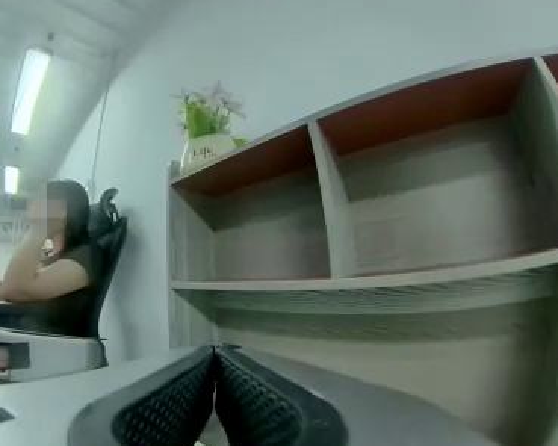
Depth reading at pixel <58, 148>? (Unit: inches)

85.6

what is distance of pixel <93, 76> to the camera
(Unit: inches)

59.2

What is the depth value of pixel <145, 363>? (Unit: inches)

2.8

